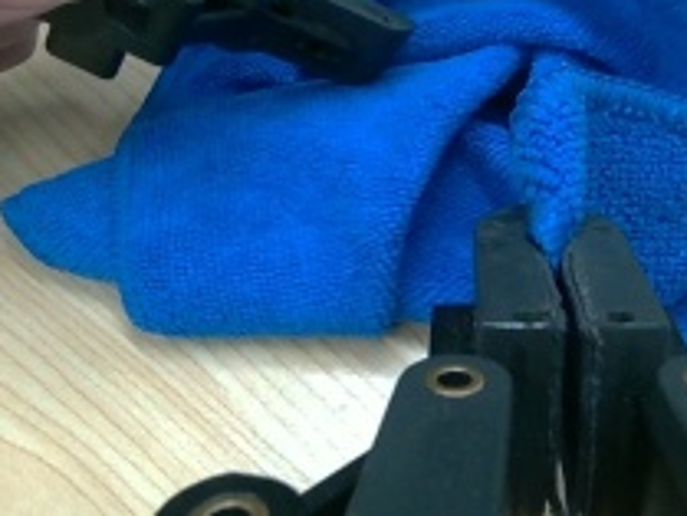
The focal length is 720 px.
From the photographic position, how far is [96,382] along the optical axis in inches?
7.30

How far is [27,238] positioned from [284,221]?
0.221ft

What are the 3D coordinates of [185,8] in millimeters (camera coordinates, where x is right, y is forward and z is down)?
(-32, 155, -52)

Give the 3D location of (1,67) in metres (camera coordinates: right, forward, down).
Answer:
(-0.091, 0.212, -0.052)

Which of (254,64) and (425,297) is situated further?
(254,64)

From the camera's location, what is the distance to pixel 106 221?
19.4 centimetres

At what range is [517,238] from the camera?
92mm

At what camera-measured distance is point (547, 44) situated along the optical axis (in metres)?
0.182

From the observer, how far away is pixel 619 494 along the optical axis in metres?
0.074

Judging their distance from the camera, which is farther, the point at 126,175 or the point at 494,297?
the point at 126,175

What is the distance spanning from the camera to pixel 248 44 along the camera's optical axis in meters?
0.185

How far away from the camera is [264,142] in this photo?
0.633 ft

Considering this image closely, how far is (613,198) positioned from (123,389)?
0.414ft

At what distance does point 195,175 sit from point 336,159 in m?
0.038

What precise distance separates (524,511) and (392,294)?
0.318 ft

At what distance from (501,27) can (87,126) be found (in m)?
0.134

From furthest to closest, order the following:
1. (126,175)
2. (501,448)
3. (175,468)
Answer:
(126,175)
(175,468)
(501,448)

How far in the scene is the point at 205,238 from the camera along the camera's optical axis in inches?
7.25

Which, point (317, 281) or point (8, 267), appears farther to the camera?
point (8, 267)

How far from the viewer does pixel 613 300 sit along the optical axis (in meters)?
0.075

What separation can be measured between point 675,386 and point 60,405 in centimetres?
15.4

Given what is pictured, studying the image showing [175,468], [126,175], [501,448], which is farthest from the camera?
[126,175]

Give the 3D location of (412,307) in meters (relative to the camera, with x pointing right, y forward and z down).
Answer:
(0.018, 0.178, 0.012)
